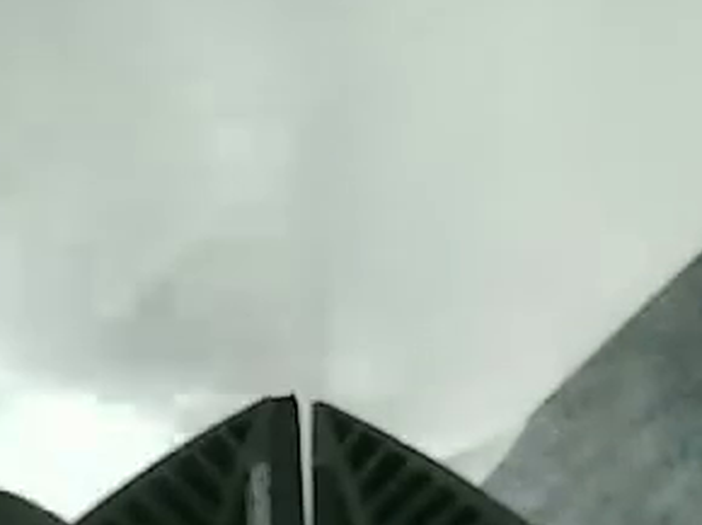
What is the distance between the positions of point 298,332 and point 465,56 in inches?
1.73

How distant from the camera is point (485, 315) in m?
0.15

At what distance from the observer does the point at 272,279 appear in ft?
0.47

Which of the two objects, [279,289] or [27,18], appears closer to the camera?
[27,18]

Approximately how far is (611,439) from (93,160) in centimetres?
8.4

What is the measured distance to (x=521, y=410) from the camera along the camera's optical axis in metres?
0.16

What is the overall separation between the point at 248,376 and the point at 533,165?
0.05 m

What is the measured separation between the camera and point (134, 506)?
0.11 m

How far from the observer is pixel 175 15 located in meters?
0.13

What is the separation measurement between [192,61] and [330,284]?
0.04m

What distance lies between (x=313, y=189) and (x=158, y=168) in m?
0.02

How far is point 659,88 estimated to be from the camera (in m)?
0.14

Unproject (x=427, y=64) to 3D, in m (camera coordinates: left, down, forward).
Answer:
(-0.009, -0.024, 0.131)

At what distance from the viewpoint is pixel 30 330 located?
0.14 meters

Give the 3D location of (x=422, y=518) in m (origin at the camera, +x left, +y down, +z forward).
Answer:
(-0.007, 0.025, 0.109)

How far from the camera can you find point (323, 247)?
5.60 inches

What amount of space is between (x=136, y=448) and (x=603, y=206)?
7.3cm

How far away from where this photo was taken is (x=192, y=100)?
0.13 m

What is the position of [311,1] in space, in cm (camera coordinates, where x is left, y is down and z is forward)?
(0.5, -3.0, 12.7)
